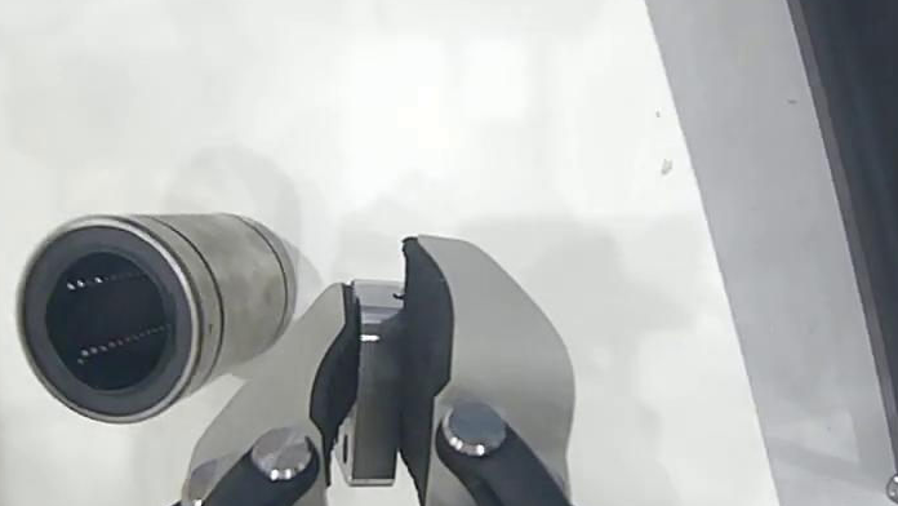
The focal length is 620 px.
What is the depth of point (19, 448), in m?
0.239
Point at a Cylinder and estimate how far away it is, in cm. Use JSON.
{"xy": [134, 311], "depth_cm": 17.8}
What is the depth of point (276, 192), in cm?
20.7
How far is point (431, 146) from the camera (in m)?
0.195
